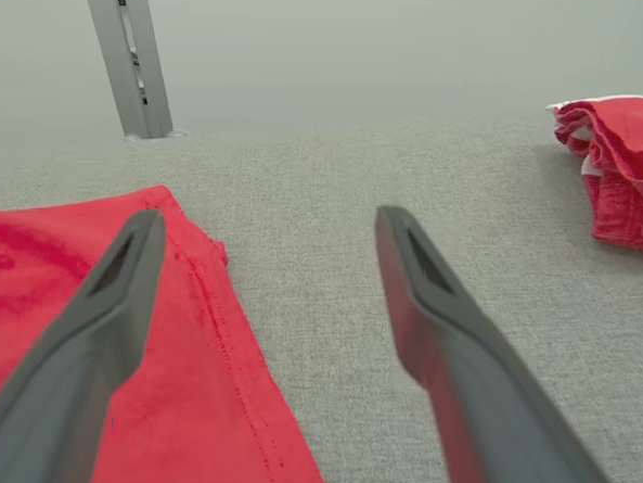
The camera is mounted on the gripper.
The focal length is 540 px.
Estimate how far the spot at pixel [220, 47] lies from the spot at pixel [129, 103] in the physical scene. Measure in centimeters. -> 16.1 cm
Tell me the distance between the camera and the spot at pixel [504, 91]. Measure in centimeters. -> 77.3 cm
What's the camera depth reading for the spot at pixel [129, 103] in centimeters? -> 73.9 cm
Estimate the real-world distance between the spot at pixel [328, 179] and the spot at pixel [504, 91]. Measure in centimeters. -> 49.5 cm
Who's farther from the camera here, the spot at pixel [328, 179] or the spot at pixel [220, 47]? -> The spot at pixel [220, 47]
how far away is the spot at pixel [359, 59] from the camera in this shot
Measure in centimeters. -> 72.6 cm
